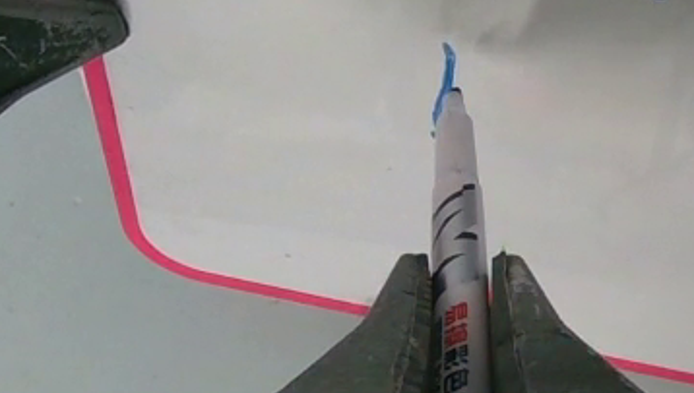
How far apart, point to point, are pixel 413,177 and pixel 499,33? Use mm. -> 59
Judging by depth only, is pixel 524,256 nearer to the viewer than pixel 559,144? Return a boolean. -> False
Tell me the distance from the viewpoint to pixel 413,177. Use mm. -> 237
